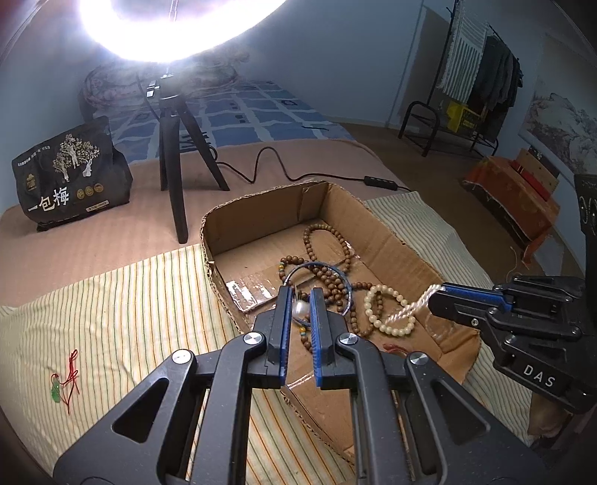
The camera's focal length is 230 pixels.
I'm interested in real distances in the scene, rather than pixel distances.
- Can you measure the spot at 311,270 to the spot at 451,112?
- about 83.8 in
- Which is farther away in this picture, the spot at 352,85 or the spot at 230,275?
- the spot at 352,85
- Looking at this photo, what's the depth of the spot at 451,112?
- about 58.3 in
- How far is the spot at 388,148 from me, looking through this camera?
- about 58.4 in
